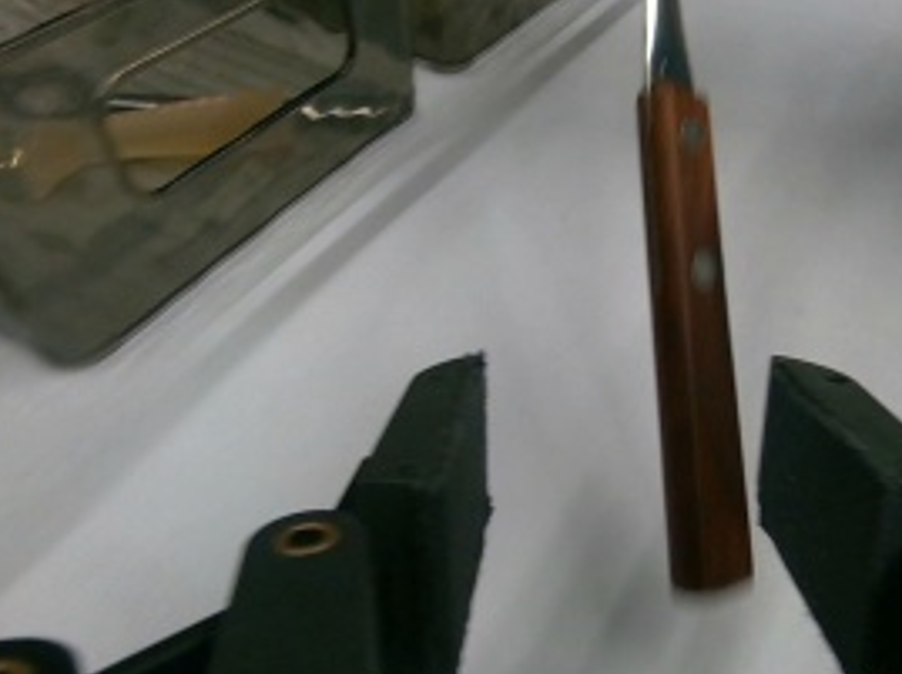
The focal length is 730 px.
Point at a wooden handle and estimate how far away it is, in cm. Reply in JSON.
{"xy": [702, 477], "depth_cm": 10.6}
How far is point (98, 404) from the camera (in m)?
0.18
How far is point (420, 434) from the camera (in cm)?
8.3
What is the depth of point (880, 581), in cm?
7.3
